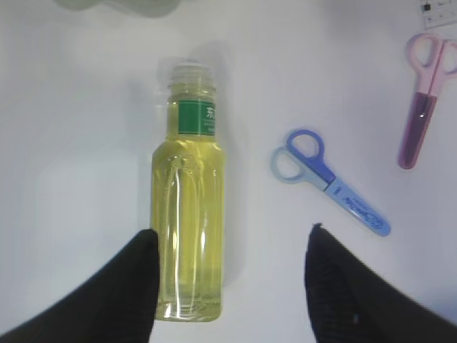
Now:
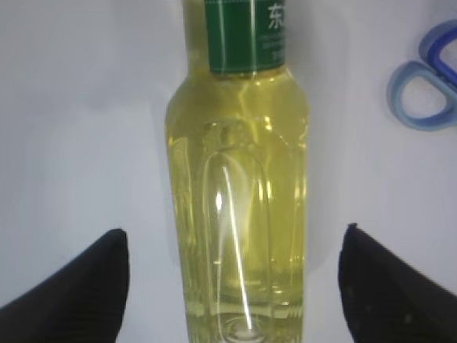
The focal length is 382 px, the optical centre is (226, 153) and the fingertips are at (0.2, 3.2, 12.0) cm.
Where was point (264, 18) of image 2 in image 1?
[204, 112]
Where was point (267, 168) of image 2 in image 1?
[204, 182]
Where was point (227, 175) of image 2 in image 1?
[183, 180]
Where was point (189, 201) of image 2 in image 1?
[161, 194]
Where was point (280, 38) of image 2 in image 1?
[212, 122]
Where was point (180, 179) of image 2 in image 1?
[157, 185]
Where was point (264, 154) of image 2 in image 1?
[203, 174]
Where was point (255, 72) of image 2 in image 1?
[199, 134]
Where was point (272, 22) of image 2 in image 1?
[208, 114]
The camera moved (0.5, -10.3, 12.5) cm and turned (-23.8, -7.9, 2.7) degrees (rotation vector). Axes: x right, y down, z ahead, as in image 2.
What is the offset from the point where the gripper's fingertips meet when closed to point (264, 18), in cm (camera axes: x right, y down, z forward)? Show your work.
In image 1: (204, 112)
Lens distortion: small
Without the rotation = (204, 112) rotated by (23.8, 7.9, -2.7) degrees = (252, -67)
Disparity in y = -67 - 18 = -85 px
Pixels from centre = -67 - 153 = -220 px
Depth = (focal length * move down - pixels from centre * move ahead) / disparity = (382 * (-10.3) - (-220) * 12.5) / (-85) = (-3934.6 - (-2750)) / (-85) = -1184.6 / (-85) = 13.9 cm
Right of the camera = (x - centre x) * depth / focal length = (264 - 226) * 13.9 / 382 = 1.4 cm
Down from the camera = (y - centre y) * depth / focal length = (18 - 153) * 13.9 / 382 = -4.9 cm
From the fingertips = (right, down, depth) - fingertips = (1.4, -4.9, 13.9) - (0.2, 3.2, 12.0) = (1.2, -8.1, 1.9) cm
Between the fingers? no
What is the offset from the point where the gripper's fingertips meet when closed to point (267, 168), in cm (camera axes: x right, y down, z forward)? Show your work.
In image 1: (204, 182)
Lens distortion: small
Without the rotation = (204, 182) rotated by (23.8, 7.9, -2.7) degrees = (255, 18)
Disparity in y = 18 - 168 = -150 px
Pixels from centre = 18 - 153 = -135 px
Depth = (focal length * move down - pixels from centre * move ahead) / disparity = (382 * (-10.3) - (-135) * 12.5) / (-150) = (-3934.6 - (-1687.5)) / (-150) = -2247.1 / (-150) = 15.0 cm
Right of the camera = (x - centre x) * depth / focal length = (267 - 226) * 15.0 / 382 = 1.6 cm
Down from the camera = (y - centre y) * depth / focal length = (168 - 153) * 15.0 / 382 = 0.6 cm
From the fingertips = (right, down, depth) - fingertips = (1.6, 0.6, 15.0) - (0.2, 3.2, 12.0) = (1.4, -2.6, 3.0) cm
Between the fingers? no
